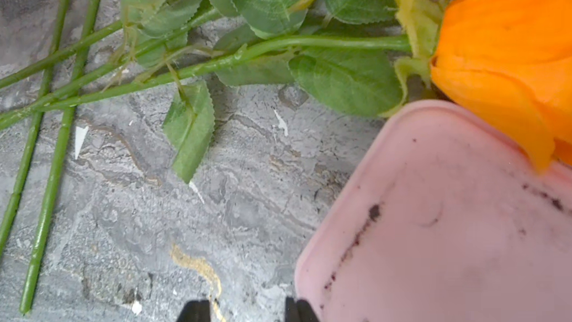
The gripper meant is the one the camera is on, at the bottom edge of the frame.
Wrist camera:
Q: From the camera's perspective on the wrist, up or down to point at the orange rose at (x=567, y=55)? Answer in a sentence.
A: To point right at the orange rose at (x=567, y=55), the image-frame shift for the gripper is up.
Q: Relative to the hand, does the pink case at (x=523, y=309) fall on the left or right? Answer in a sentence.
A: The lateral correction needed for the pink case at (x=523, y=309) is to the right.
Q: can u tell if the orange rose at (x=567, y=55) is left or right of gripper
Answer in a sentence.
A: The side of the gripper that the orange rose at (x=567, y=55) is on is the right.
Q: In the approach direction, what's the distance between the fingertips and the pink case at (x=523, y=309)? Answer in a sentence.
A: Counting only the direction the gripper points, the pink case at (x=523, y=309) is ahead of the jaw tips by 0.012 meters.
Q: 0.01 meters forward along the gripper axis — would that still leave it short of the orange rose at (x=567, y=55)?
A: yes
